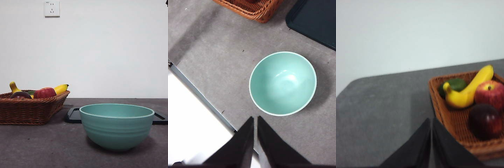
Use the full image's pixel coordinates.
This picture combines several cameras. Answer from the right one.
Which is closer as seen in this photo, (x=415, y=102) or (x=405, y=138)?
(x=405, y=138)

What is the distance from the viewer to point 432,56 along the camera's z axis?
71.6cm

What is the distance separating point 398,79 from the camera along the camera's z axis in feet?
2.19

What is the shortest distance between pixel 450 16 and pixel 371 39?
0.34 metres

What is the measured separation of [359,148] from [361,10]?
516 mm

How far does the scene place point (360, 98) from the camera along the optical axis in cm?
54.6

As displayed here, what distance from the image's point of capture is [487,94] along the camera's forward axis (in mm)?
328

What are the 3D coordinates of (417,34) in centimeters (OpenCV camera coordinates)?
(-0.9, -20.9, 67.3)

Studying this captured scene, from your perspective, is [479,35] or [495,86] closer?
[495,86]

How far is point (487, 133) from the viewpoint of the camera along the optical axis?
10.52 inches

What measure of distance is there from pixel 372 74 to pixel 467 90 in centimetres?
48.1

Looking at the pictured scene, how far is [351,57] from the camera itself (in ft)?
2.29

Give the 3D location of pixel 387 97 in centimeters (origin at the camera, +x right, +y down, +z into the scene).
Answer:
(-10.4, 4.5, 52.4)

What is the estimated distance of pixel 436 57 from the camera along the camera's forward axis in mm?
720

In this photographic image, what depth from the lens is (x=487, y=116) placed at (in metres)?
0.27

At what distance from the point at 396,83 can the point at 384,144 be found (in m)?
0.32

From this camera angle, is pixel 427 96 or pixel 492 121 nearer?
pixel 492 121
